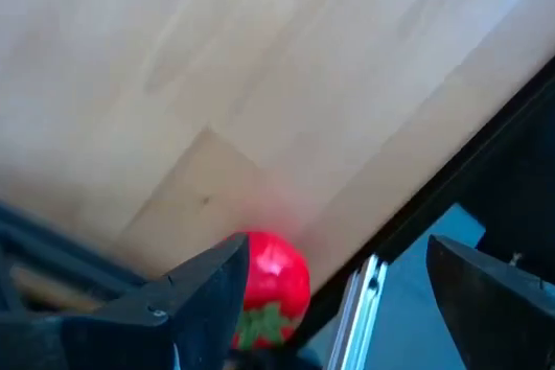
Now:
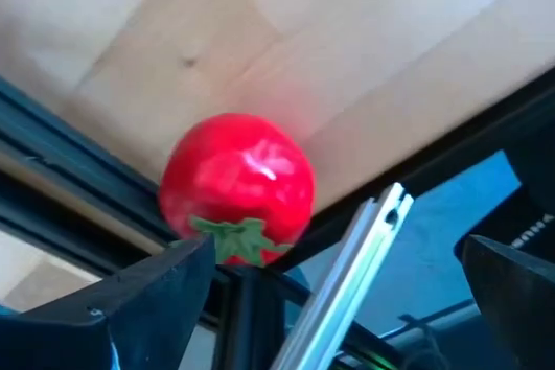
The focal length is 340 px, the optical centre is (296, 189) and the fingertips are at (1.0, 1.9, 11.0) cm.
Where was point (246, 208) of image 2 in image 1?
[265, 297]
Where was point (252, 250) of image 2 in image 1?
[273, 329]
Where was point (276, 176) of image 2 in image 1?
[281, 271]
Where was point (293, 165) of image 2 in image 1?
[292, 260]
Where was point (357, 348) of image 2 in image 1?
out of view
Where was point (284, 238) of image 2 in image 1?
[295, 314]
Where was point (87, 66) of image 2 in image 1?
[131, 216]
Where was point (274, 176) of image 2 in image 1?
[279, 272]
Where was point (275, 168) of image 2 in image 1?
[280, 265]
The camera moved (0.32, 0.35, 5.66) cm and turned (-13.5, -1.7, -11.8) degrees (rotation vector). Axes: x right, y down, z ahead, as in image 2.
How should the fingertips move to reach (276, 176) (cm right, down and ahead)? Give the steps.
Match in image 1: (281, 271)
Lens distortion: small, but the point shifts too little to triangulate reliably
Depth ≈ 14.1 cm
Right of the camera = (x - centre x) × depth / focal length = (276 - 296) × 14.1 / 340 = -0.8 cm
Down from the camera = (y - centre y) × depth / focal length = (176 - 189) × 14.1 / 340 = -0.5 cm
From the fingertips = (right, down, depth) - fingertips = (-0.8, -0.5, 14.1) - (1.0, 1.9, 11.0) = (-1.8, -2.4, 3.1) cm
Would closing now pinch that exact spot? no
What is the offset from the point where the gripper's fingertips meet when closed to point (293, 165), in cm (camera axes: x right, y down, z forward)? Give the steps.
Match in image 1: (292, 260)
Lens distortion: small
Without the rotation = (292, 260) rotated by (13.5, 1.7, 11.8) degrees = (296, 178)
Shift in y = 178 - 165 = 13 px
Pixels from centre = 178 - 189 = -11 px
Depth = (focal length × move down - pixels from centre × move ahead) / shift = (340 × 0.35 - (-11) × 5.66) / 13 = (119 - (-62.26)) / 13 = 181.26 / 13 = 13.9 cm
Right of the camera = (x - centre x) × depth / focal length = (293 - 296) × 13.9 / 340 = -0.1 cm
Down from the camera = (y - centre y) × depth / focal length = (165 - 189) × 13.9 / 340 = -1.0 cm
From the fingertips = (right, down, depth) - fingertips = (-0.1, -1.0, 13.9) - (1.0, 1.9, 11.0) = (-1.1, -2.9, 2.9) cm
Would closing now pinch that exact spot? no
